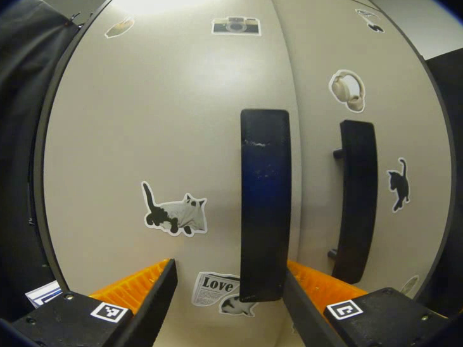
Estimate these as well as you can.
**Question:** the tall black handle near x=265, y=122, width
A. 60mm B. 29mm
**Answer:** B.

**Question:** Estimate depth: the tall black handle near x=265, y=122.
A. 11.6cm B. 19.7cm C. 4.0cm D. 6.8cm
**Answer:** A.

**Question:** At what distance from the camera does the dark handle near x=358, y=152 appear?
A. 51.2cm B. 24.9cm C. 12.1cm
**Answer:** C.

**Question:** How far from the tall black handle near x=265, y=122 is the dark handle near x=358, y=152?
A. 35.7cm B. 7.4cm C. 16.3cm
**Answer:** B.

